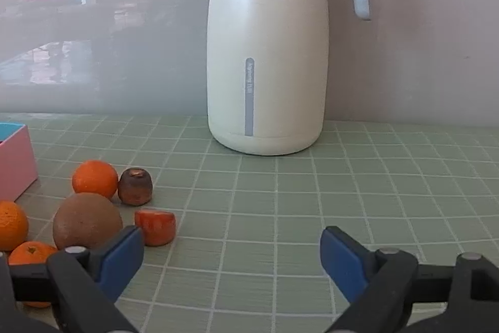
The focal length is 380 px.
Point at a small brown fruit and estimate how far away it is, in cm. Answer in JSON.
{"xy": [135, 187], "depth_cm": 29.8}
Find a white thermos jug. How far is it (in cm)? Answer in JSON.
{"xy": [268, 10], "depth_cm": 32.8}
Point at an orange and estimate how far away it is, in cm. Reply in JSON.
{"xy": [93, 175], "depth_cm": 28.9}
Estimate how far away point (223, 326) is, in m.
0.198
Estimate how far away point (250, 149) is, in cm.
37.8
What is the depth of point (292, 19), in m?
0.331
